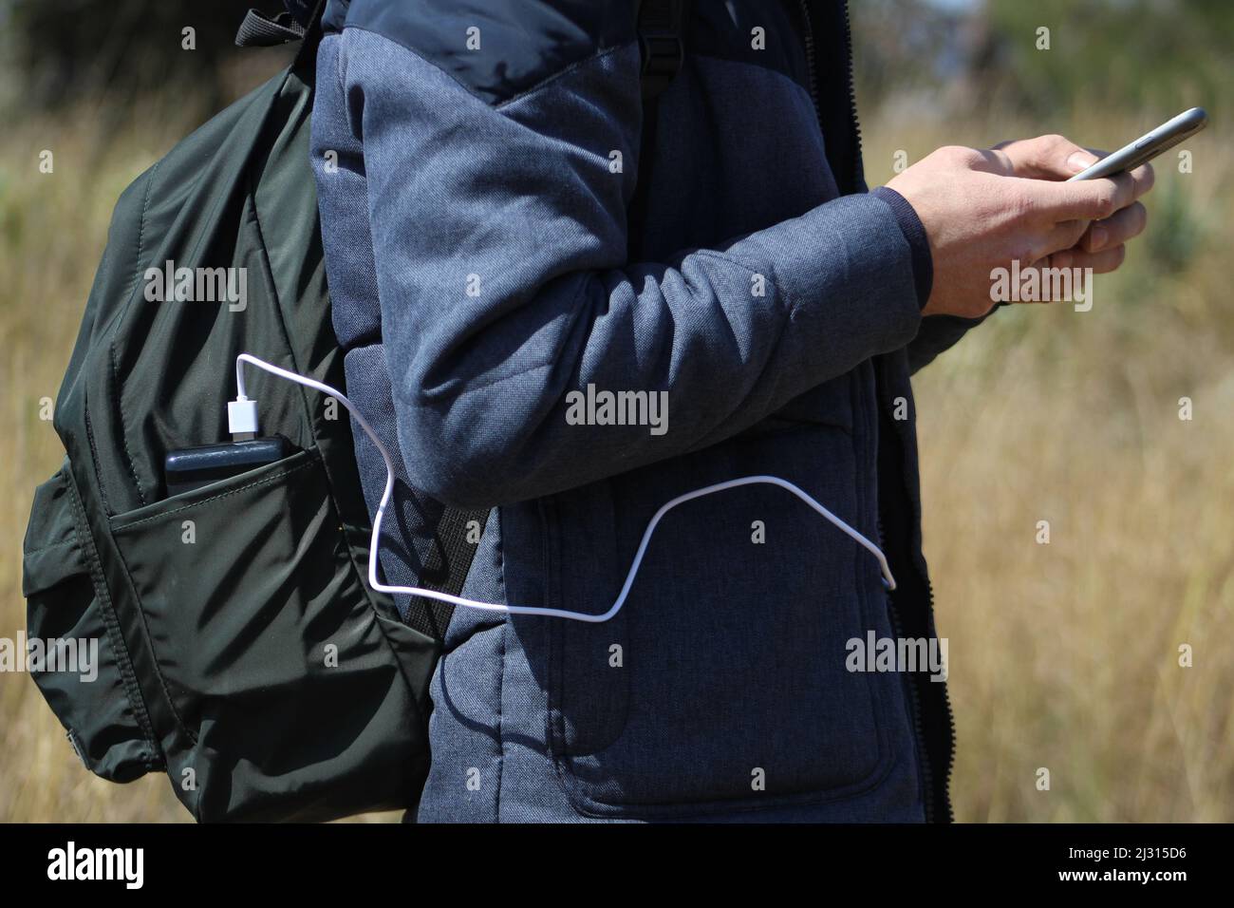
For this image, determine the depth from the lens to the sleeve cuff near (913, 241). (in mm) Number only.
939
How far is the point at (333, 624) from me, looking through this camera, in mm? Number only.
1011
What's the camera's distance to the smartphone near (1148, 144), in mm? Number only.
996
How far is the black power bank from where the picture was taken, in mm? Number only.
1007
